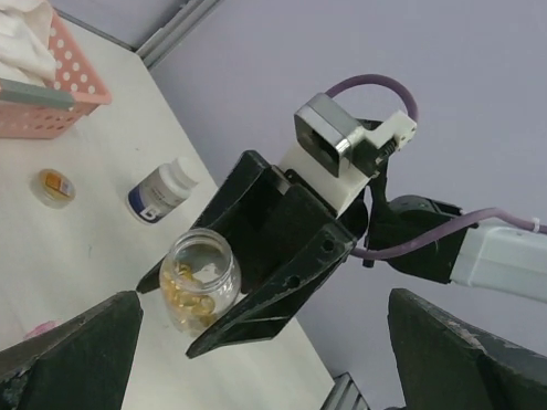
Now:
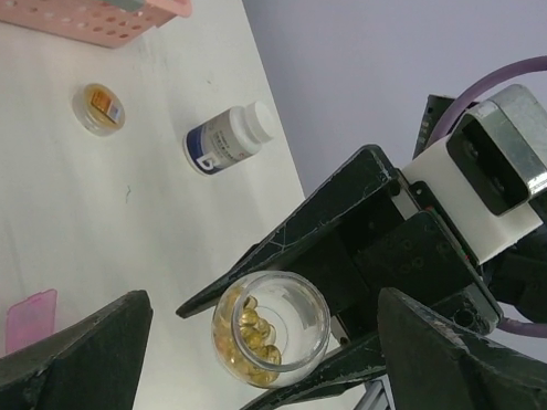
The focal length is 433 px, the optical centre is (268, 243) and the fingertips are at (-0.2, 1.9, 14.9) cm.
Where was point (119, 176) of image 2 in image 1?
[80, 237]
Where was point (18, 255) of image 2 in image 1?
[14, 308]
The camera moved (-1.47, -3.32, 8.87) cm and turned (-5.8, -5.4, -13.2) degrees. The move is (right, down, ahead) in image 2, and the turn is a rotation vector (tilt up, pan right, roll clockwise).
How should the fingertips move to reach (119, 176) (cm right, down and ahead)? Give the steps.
In image 1: (80, 237)
Lens distortion: small
With the camera's turn undone = (80, 237) rotated by (5.8, 5.4, 13.2) degrees = (136, 157)
Shift in y = 157 - 176 = -19 px
Pixels from centre = 157 - 243 = -86 px
Depth = (focal length × move down - pixels from centre × move ahead) / shift = (433 × (-3.32) - (-86) × 8.87) / (-19) = (-1437.56 - (-762.82)) / (-19) = -674.74 / (-19) = 35.5 cm
Right of the camera = (x - centre x) × depth / focal length = (119 - 268) × 35.5 / 433 = -12.2 cm
Down from the camera = (y - centre y) × depth / focal length = (176 - 243) × 35.5 / 433 = -5.5 cm
From the fingertips = (right, down, depth) - fingertips = (-12.2, -5.5, 35.5) - (-0.2, 1.9, 14.9) = (-12.0, -7.4, 20.6) cm
Between the fingers? no
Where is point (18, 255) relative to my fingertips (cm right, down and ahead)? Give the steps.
In image 1: (14, 308)
Lens distortion: small
With the camera's turn undone = (14, 308) rotated by (5.8, 5.4, 13.2) degrees = (64, 210)
Shift in x = 64 - 18 = 46 px
Pixels from centre = 64 - 268 = -204 px
Depth = (focal length × move right - pixels from centre × move ahead) / shift = (433 × (-1.47) - (-204) × 8.87) / 46 = (-636.51 - (-1809.48)) / 46 = 1172.97 / 46 = 25.5 cm
Right of the camera ≈ -15.0 cm
Down from the camera ≈ 0.7 cm
From the fingertips = (right, down, depth) - fingertips = (-15.0, 0.7, 25.5) - (-0.2, 1.9, 14.9) = (-14.8, -1.2, 10.6) cm
Between the fingers? no
